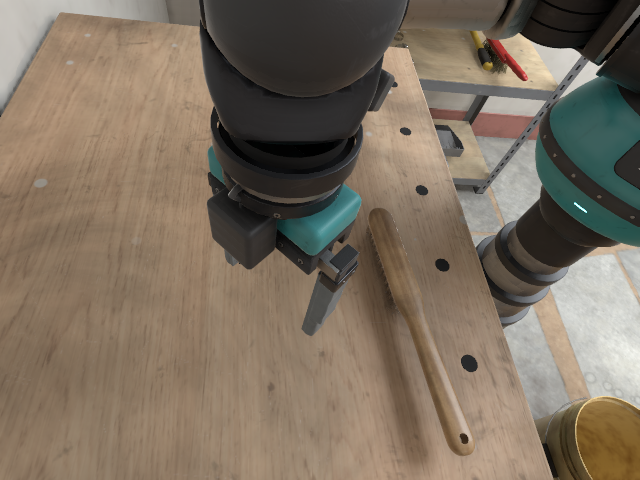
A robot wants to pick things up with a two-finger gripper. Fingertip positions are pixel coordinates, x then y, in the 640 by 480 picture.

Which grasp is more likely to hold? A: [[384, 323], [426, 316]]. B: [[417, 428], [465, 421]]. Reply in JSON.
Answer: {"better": "A", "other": "off_balance"}

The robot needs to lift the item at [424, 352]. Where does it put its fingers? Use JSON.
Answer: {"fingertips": [[376, 322], [432, 317]]}

